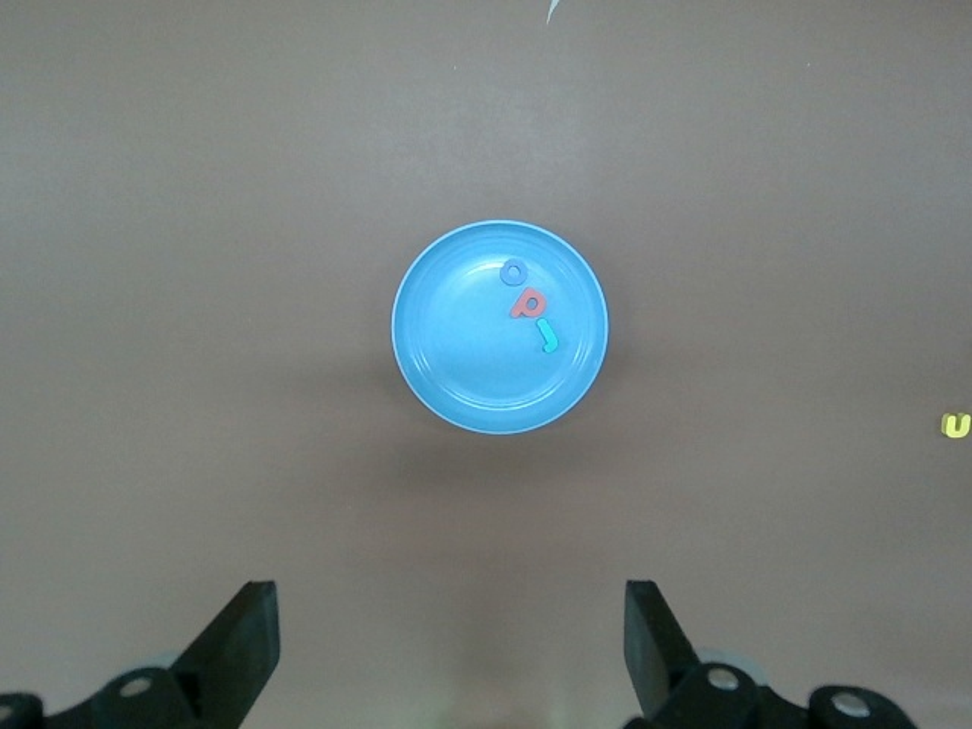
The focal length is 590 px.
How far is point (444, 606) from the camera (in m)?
0.627
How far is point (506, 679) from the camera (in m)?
0.647
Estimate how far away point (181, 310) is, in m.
0.557
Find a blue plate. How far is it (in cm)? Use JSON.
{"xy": [501, 310], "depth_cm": 55.1}
